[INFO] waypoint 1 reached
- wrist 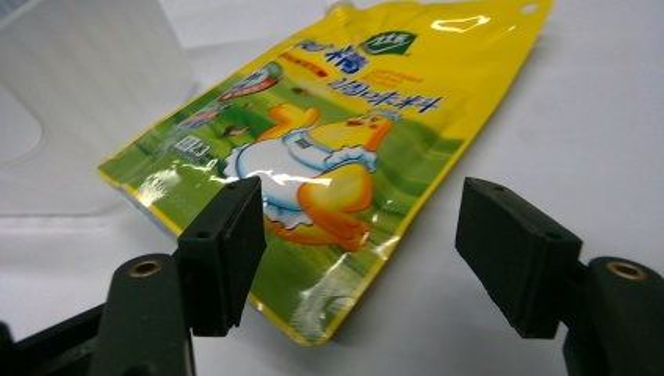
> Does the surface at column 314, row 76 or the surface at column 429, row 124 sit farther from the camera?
I'd go with the surface at column 314, row 76.
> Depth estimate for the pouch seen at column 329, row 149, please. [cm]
Maybe 13.7 centimeters.
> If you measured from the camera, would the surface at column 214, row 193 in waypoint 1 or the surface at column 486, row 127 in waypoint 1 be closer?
Looks like the surface at column 214, row 193 in waypoint 1.
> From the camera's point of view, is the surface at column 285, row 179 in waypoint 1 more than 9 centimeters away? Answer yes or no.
Yes
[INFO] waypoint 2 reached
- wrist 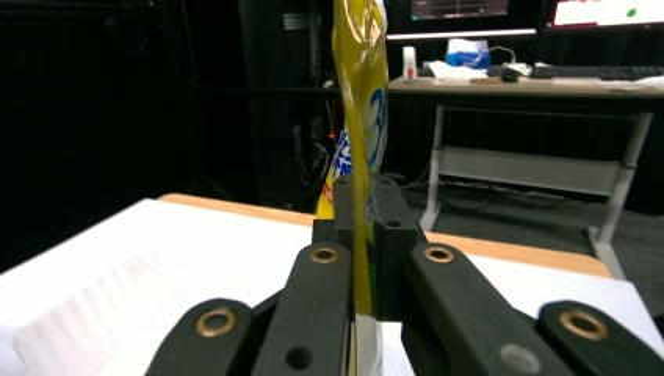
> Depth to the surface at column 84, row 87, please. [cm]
Depth: 116.1 centimeters.
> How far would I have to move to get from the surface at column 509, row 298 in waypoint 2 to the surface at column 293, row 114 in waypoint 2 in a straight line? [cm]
Best guess: 153.4 centimeters.
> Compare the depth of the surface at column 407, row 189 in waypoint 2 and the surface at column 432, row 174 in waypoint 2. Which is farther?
The surface at column 407, row 189 in waypoint 2 is more distant.
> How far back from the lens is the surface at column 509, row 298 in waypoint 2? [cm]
38.6 centimeters from the camera.
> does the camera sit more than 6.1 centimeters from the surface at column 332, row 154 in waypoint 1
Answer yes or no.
Yes
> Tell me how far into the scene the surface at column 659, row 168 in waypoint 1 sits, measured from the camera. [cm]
Depth: 12.5 centimeters.
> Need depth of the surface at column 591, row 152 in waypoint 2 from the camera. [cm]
The surface at column 591, row 152 in waypoint 2 sits about 156.6 centimeters away.
